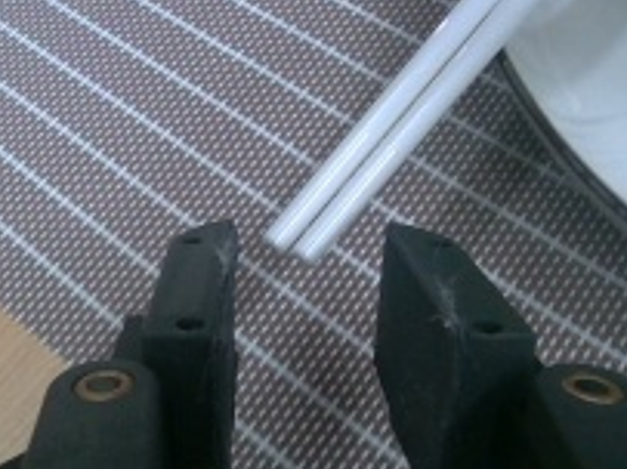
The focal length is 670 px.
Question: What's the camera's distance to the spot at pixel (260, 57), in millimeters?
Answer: 154 millimeters.

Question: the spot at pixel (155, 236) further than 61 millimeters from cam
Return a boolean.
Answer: True

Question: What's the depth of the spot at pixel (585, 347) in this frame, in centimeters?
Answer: 12.4 centimeters.

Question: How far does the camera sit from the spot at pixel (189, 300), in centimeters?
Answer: 8.0 centimeters.

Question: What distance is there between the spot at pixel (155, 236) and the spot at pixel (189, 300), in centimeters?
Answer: 6.0 centimeters.

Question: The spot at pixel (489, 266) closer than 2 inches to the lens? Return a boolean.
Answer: False

